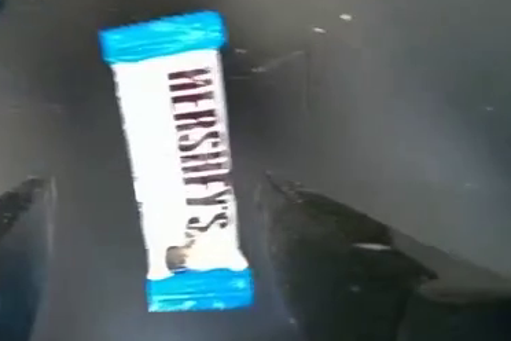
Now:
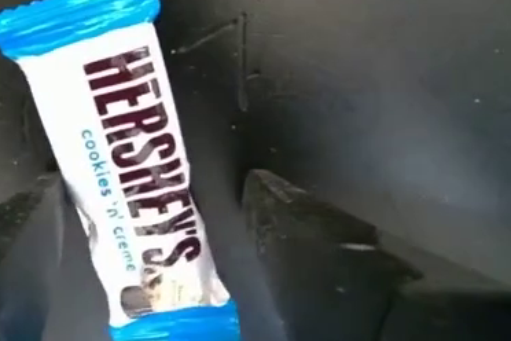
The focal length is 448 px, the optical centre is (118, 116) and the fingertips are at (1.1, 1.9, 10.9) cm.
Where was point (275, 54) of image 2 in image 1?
[330, 71]
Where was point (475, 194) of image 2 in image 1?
[483, 185]
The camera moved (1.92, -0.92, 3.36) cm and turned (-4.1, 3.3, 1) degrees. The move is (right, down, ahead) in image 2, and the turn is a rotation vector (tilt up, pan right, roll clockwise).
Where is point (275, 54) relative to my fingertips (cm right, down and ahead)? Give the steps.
Same point in image 1: (330, 71)
Lens distortion: small, but the shift is too small to rely on once the turn is undone
Estimated depth: about 9.0 cm
Right of the camera = (x - centre x) * depth / focal length = (275 - 118) * 9.0 / 448 = 3.2 cm
Down from the camera = (y - centre y) * depth / focal length = (54 - 116) * 9.0 / 448 = -1.2 cm
From the fingertips = (right, down, depth) - fingertips = (3.2, -1.2, 9.0) - (1.1, 1.9, 10.9) = (2.1, -3.1, -1.9) cm
Would the fingertips close on that exact spot? no
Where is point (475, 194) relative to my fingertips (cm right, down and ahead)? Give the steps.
Same point in image 1: (483, 185)
Lens distortion: small
With the camera's turn undone = (483, 185) rotated by (4.1, -3.3, -1) degrees = (440, 144)
Parallax in y = 144 - 194 = -50 px
Pixels from centre = 144 - 116 = 28 px
Depth = (focal length * move down - pixels from centre * move ahead) / parallax = (448 * (-0.92) - 28 * 3.36) / (-50) = (-412.16 - 94.08) / (-50) = -506.24 / (-50) = 10.1 cm
Right of the camera: about 8.2 cm
Down from the camera: about 1.8 cm
From the fingertips = (right, down, depth) - fingertips = (8.2, 1.8, 10.1) - (1.1, 1.9, 10.9) = (7.1, -0.1, -0.8) cm
Would the fingertips close on that exact spot? no
